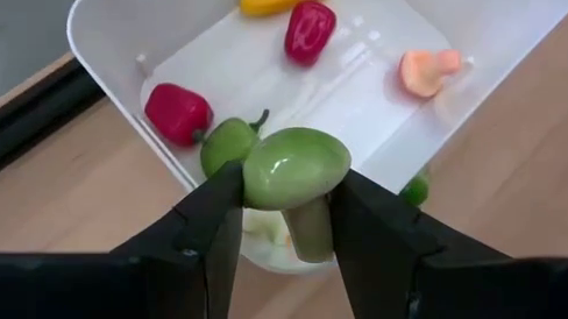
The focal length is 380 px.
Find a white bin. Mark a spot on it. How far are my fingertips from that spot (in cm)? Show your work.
Where the fingertips would meet: at (288, 179), depth ≈ 11.0 cm
White bin: at (414, 0), depth ≈ 24.6 cm
Forward = object depth - fingertip depth = 24.6 - 11.0 = 13.6 cm
Right of the fingertips ≈ 9.6 cm
Down from the fingertips ≈ -9.3 cm
Distance = √(forward² + right² + down²) = √(13.6² + 9.6² + (-9.3)²) = 19.1 cm
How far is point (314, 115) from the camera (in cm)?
22.3
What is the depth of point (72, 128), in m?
0.215
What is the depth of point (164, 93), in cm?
20.0
